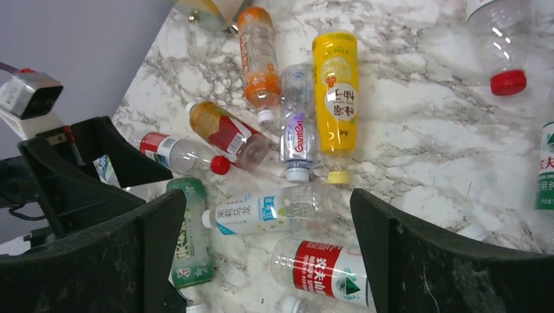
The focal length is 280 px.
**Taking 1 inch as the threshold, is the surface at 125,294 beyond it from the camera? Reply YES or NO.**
YES

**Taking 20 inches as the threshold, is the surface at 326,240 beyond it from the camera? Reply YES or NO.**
NO

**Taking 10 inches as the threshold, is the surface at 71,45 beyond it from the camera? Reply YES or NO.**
YES

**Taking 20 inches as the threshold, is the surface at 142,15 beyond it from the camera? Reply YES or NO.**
YES

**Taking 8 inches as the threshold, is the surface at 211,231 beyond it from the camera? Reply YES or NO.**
YES

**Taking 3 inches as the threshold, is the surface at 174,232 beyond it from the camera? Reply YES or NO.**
YES

